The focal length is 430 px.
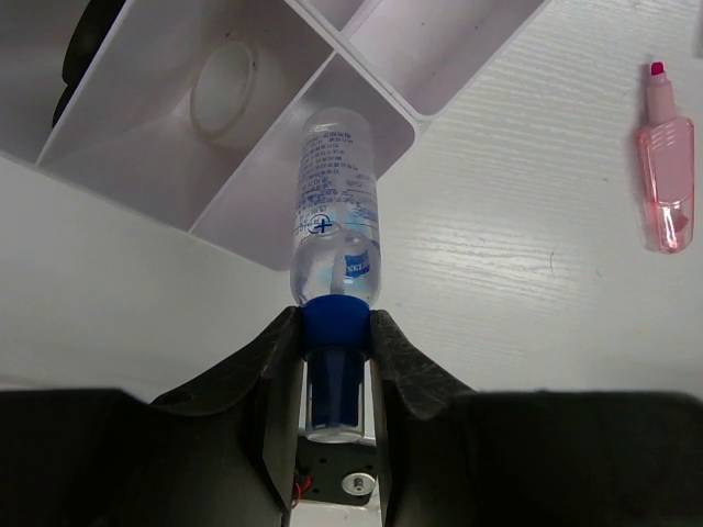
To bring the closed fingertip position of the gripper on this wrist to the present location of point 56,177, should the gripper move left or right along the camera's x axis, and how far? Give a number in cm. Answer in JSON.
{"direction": "left", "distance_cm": 9.5}

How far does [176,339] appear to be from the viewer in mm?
314

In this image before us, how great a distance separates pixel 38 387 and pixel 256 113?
11.77 inches

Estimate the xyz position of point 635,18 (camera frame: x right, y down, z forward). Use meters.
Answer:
(0.143, -0.128, 0.216)

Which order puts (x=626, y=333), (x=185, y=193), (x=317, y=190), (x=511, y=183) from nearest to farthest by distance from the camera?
1. (x=317, y=190)
2. (x=185, y=193)
3. (x=511, y=183)
4. (x=626, y=333)

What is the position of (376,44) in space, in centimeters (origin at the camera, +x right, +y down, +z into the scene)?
(1.1, -11.5, 21.8)

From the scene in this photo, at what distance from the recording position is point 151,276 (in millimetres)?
289

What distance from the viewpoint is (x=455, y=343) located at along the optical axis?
0.313m

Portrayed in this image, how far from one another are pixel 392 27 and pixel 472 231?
0.412 feet

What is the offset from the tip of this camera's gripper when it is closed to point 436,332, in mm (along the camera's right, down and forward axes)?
(65, 28, 159)

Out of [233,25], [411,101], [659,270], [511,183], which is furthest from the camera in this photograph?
[659,270]

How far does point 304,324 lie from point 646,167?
0.226 m

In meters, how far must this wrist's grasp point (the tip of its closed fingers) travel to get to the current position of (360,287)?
0.017

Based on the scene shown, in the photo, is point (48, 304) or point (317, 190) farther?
point (48, 304)

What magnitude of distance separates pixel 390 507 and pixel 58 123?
0.471 feet

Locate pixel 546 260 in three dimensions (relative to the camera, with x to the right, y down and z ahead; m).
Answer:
(0.126, -0.006, 0.281)

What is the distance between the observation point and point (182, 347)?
0.317m

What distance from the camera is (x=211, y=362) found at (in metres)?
0.323

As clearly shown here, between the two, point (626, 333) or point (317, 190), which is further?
point (626, 333)

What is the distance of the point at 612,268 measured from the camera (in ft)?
0.927

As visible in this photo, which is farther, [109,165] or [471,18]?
[471,18]

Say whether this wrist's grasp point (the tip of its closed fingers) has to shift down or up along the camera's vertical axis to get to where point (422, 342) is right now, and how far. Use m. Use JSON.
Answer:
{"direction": "down", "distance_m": 0.036}

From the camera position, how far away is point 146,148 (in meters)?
0.184

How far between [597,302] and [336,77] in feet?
0.796

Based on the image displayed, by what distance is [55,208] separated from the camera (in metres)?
0.267

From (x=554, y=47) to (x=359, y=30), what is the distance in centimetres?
10.2

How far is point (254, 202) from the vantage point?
192 millimetres
